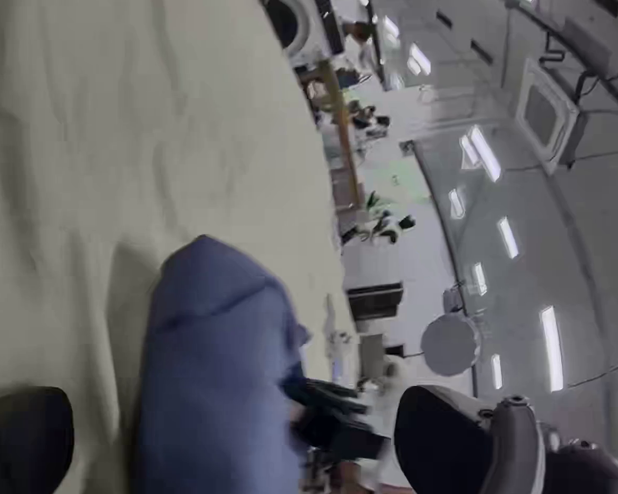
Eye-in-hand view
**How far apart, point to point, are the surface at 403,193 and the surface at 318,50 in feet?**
approx. 15.0 ft

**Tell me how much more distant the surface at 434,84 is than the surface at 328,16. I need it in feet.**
approx. 17.8 ft

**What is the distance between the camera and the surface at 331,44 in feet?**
approx. 4.5 ft

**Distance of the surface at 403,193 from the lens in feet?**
approx. 18.5 ft

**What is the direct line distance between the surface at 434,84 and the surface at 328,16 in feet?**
approx. 22.8 ft

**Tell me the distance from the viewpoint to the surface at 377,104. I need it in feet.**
approx. 22.2 ft

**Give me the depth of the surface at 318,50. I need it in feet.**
approx. 4.6 ft

